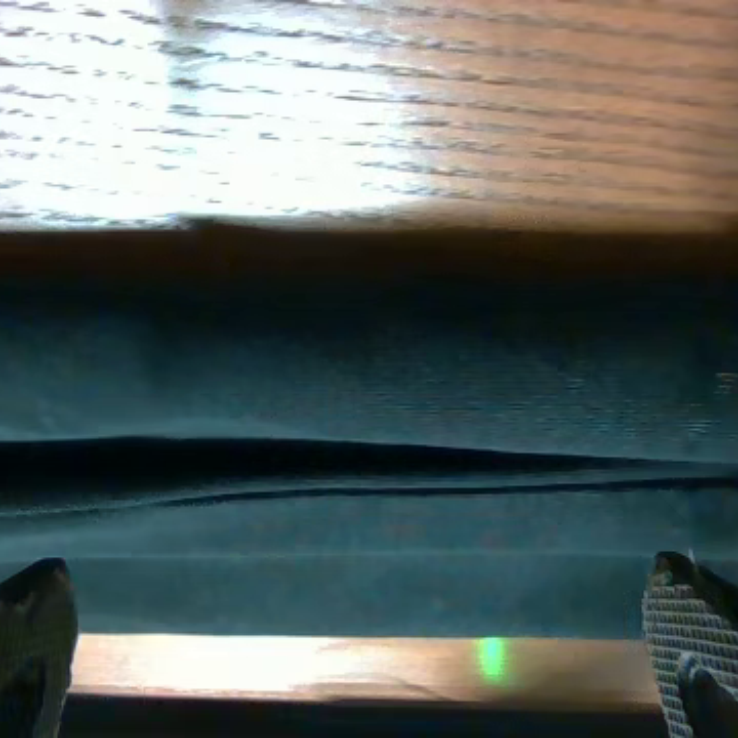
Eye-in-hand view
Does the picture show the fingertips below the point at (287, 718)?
No.

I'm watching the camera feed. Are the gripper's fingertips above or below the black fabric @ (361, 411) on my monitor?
Below.

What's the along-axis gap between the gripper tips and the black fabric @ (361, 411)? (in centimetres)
Approx. 2.9 centimetres.

